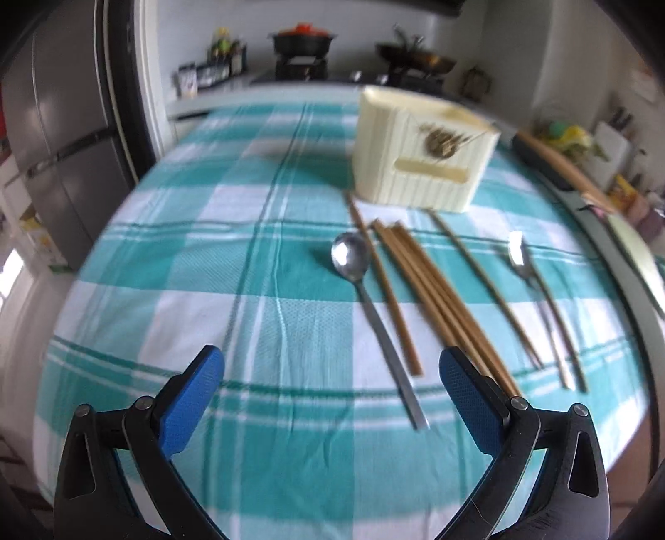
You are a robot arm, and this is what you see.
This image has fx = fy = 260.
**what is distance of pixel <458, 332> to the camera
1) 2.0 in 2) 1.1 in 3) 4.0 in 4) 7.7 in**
4

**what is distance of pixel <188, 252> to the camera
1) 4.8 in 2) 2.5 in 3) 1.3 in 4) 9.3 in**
4

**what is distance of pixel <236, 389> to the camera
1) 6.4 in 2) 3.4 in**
1

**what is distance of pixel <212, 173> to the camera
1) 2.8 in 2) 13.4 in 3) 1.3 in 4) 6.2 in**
2

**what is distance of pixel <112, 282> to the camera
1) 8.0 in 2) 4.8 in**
1

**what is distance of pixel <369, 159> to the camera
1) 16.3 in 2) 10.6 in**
2

